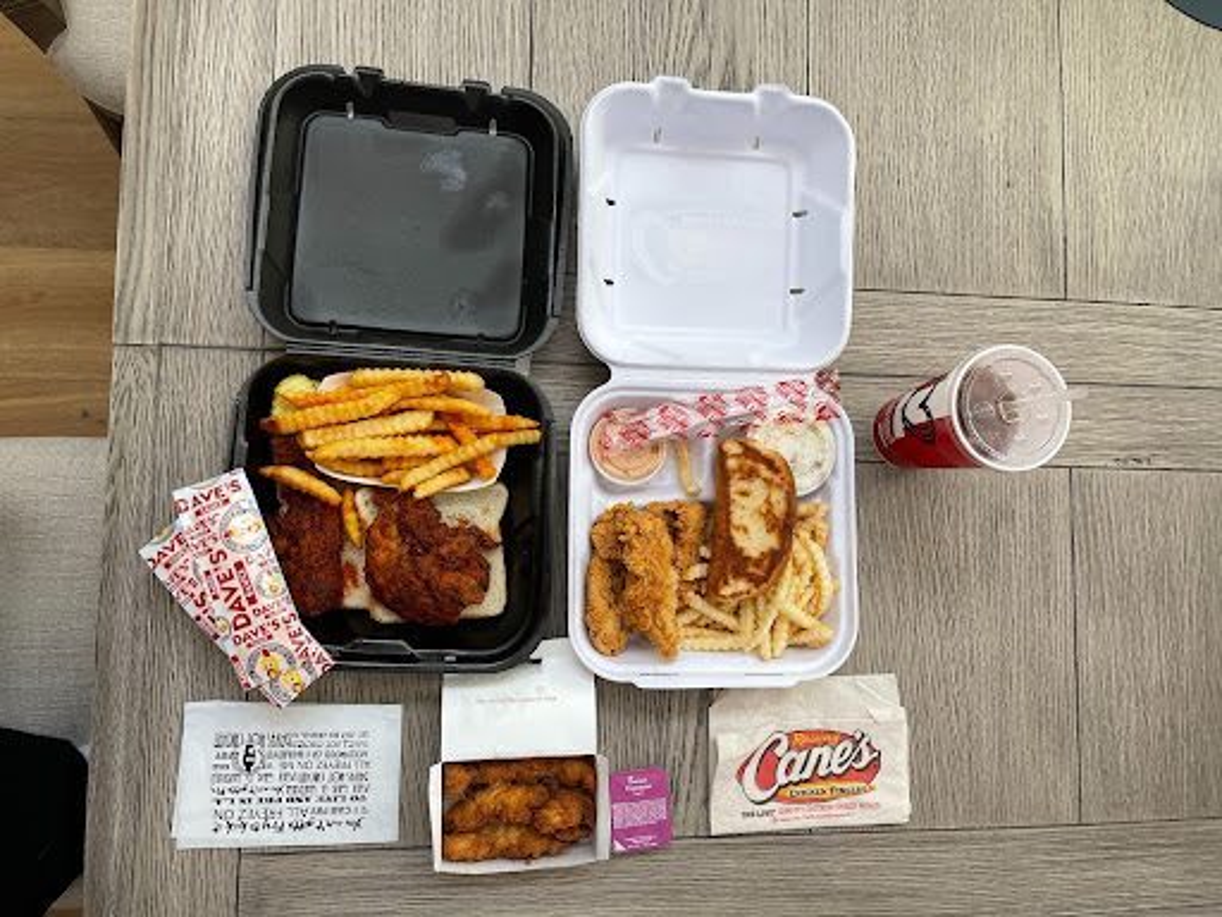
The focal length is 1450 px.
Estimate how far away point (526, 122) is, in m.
1.049
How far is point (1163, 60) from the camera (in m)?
1.158
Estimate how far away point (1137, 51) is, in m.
1.154
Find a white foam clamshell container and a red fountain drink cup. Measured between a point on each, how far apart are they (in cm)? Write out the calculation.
White foam clamshell container: pixel (712, 311), depth ~ 107.1 cm
Red fountain drink cup: pixel (979, 414), depth ~ 100.3 cm
Difference across the image ~ 19.6 cm
Depth difference = 107.1 - 100.3 = 6.8 cm
Straight-line distance = sqrt(difference across the image**2 + depth difference**2) = sqrt(19.6**2 + 6.8**2) = 20.7 cm
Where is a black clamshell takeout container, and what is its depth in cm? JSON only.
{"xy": [414, 290], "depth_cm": 103.1}
